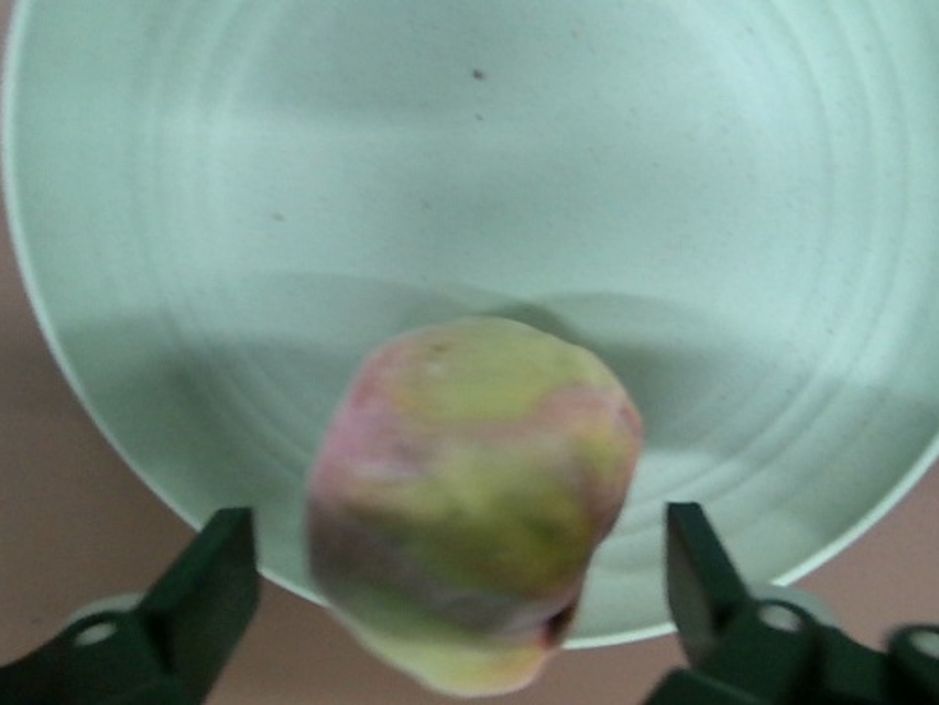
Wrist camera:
### As the image shows it, is the yellow-green fruit at (469, 480) left or right of the plate at (660, 85)?
(A) right
(B) left
(B)

### For reaching the yellow-green fruit at (469, 480), does the plate at (660, 85) go up or down in the picture?
(A) down
(B) up
(A)

